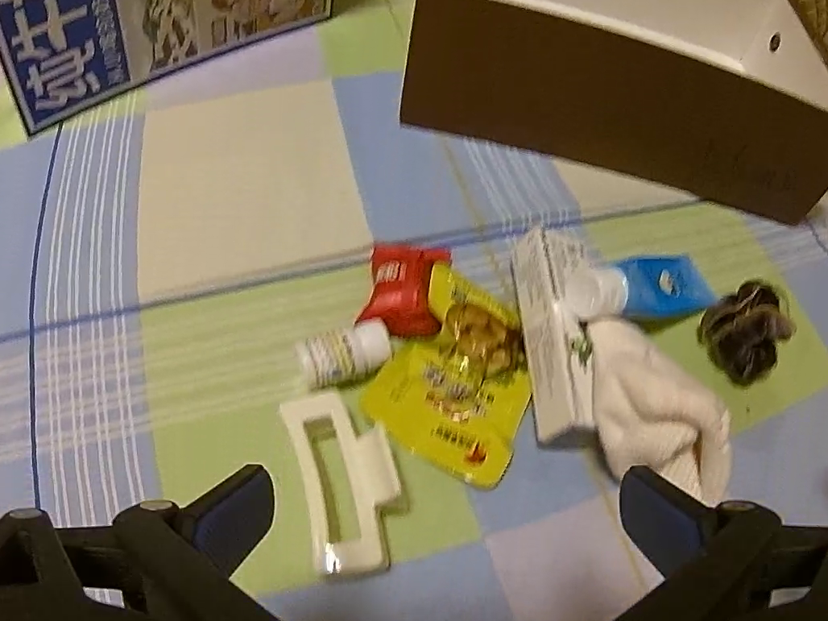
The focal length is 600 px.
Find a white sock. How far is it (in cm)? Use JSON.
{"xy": [656, 417], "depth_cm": 27.3}
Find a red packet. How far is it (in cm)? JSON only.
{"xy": [401, 288], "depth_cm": 32.7}
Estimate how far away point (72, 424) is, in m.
0.275
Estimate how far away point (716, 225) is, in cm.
43.1
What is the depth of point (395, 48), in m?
0.469
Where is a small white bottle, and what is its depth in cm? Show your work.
Pixel: (342, 351)
Opposite edges: (301, 369), (392, 341)
Apparent size = sqrt((392 - 301)^2 + (369 - 341)^2) = 95 px
Physical size ≈ 4.9 cm
Distance from the camera = focal length * physical size / apparent size = 600 * 4.9 / 95 = 30.9 cm
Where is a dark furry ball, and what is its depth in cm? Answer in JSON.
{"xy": [743, 328], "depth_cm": 32.9}
